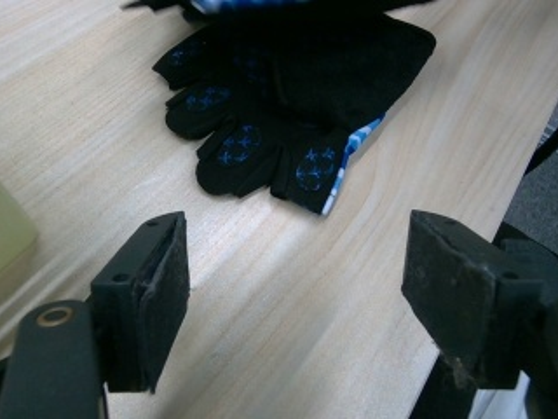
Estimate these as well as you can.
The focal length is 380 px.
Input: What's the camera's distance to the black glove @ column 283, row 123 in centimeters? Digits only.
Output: 14.9
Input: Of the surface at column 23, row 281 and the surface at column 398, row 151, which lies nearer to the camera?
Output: surface at column 23, row 281
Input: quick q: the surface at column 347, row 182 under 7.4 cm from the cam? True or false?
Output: false
